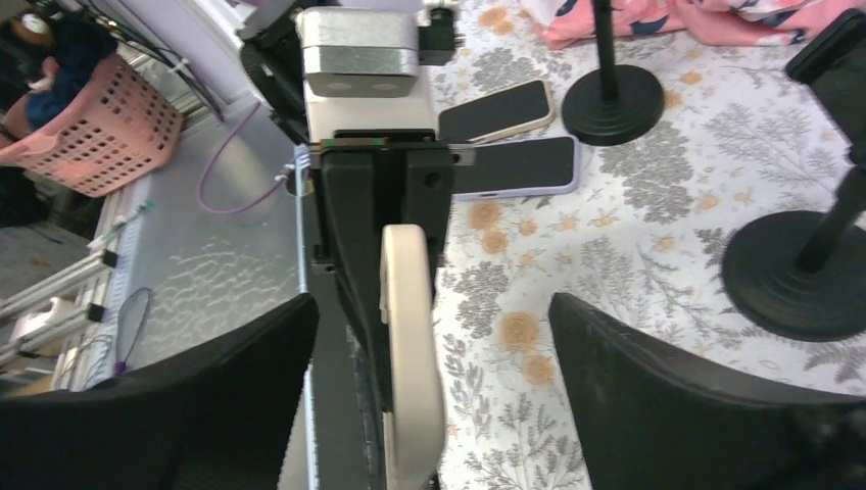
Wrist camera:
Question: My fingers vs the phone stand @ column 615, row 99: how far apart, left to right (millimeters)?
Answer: 201 mm right, roughly.

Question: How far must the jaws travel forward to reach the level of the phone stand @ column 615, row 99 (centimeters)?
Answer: Something like 36.6 cm.

